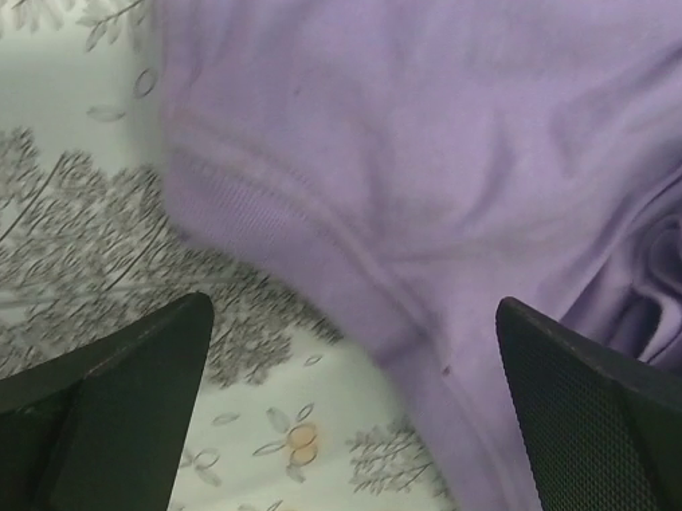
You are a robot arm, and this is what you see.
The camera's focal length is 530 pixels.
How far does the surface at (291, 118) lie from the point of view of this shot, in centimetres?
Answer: ~13.7 centimetres.
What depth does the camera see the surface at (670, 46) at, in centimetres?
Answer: ~15.8 centimetres.
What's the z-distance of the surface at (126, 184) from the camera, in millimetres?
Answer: ~137 millimetres.
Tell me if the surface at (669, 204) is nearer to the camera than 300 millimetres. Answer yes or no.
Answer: Yes.
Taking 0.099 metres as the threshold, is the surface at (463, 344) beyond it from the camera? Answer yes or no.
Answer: Yes.
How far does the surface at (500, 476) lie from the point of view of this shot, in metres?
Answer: ~0.201 metres.
